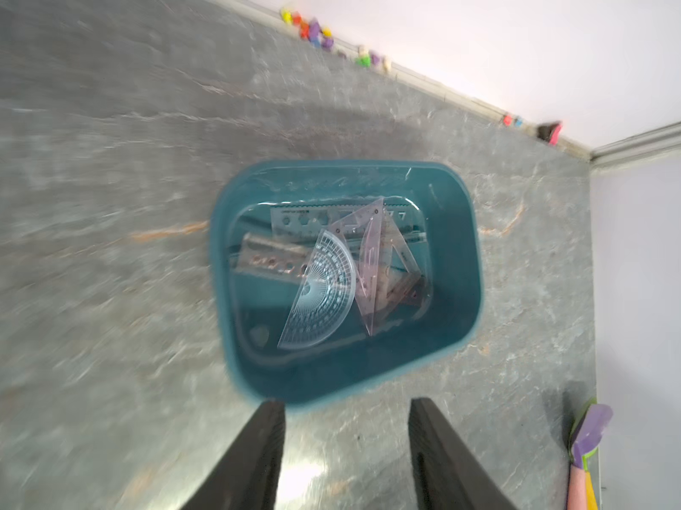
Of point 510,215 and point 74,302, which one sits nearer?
point 74,302

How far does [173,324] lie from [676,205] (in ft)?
2.432

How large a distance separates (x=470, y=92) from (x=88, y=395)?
1.674ft

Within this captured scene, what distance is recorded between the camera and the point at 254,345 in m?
0.250

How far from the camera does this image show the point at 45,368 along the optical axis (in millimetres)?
191

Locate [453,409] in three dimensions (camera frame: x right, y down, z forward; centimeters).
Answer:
(14.0, 17.9, 35.7)

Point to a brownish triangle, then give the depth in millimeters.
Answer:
[371,264], 307 millimeters

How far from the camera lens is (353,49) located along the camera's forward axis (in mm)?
311

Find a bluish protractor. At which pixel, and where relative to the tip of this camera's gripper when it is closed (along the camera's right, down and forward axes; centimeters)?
(324, 292), offset (-1.6, -1.5, 18.5)

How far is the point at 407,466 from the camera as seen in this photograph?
0.322 metres

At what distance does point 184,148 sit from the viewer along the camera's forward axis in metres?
0.233

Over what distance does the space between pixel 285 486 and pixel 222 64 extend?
35.4cm

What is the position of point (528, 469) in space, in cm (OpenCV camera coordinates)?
(27.4, 29.3, 42.0)

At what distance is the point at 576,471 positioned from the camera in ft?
1.502

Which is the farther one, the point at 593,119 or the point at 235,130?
the point at 593,119

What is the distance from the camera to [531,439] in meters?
0.427

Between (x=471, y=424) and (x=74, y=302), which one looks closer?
(x=74, y=302)

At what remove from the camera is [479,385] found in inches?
14.94

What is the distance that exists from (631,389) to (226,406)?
658 millimetres
